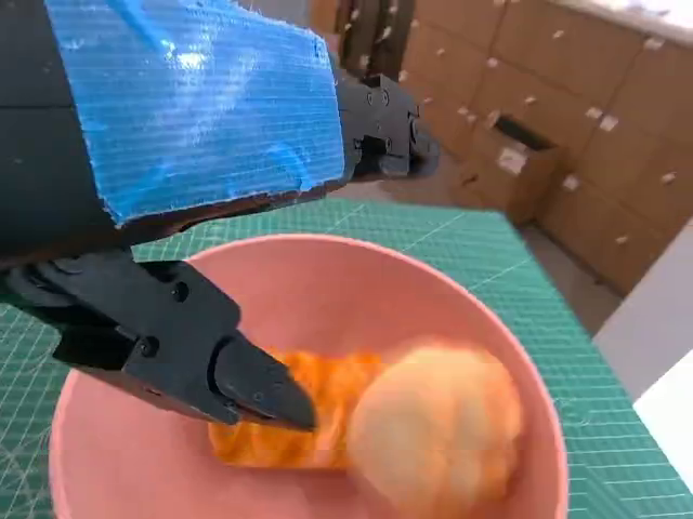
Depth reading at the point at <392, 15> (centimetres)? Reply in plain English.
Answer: That's 240.4 centimetres.
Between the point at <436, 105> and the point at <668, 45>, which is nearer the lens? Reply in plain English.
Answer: The point at <668, 45> is closer.
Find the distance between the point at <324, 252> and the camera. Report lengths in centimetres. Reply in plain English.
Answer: The camera is 25.3 centimetres from the point at <324, 252>.
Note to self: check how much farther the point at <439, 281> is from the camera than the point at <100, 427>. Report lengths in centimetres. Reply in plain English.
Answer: I'd say 8.4 centimetres.
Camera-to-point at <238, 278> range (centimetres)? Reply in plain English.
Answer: Depth: 23.8 centimetres.
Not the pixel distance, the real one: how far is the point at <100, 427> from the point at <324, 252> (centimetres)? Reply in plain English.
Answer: Somewhere around 14.2 centimetres.
